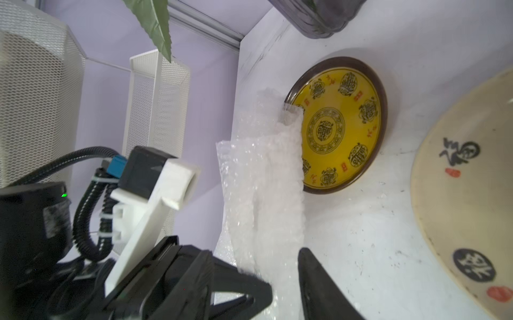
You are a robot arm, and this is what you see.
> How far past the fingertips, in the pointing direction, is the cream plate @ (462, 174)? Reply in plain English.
The gripper's remaining advance to be level with the cream plate @ (462, 174) is 50 mm.
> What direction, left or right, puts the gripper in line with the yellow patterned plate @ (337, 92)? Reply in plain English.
The yellow patterned plate @ (337, 92) lies to the gripper's right.
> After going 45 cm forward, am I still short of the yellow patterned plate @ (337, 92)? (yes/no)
No.
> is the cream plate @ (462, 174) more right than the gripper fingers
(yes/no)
Yes.
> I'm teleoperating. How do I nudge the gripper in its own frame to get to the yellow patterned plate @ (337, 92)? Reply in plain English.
In the end effector's own frame, reaching the yellow patterned plate @ (337, 92) takes a move of 107 mm to the right, 55 mm up and 183 mm forward.
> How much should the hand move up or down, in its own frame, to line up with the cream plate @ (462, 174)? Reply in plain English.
The up/down offset of the cream plate @ (462, 174) from the tool axis, in the gripper frame, is 20 mm up.
